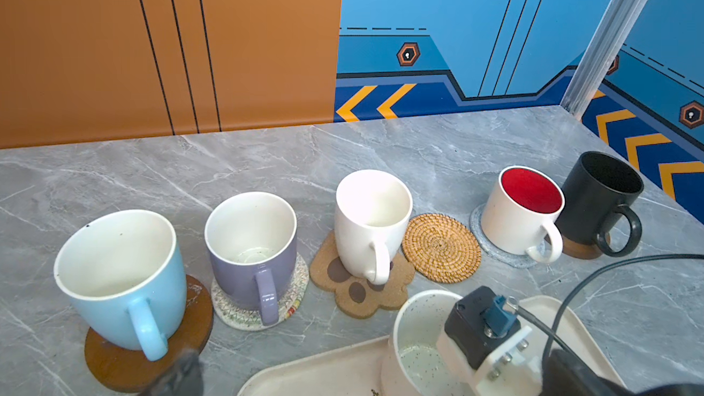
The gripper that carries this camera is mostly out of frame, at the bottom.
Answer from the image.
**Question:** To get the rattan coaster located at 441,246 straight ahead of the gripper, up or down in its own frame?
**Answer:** down

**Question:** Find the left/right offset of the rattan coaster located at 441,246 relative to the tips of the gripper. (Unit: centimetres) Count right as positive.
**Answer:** 9.6

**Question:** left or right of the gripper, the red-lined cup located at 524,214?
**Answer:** right

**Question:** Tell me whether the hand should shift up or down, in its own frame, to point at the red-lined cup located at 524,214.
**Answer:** down

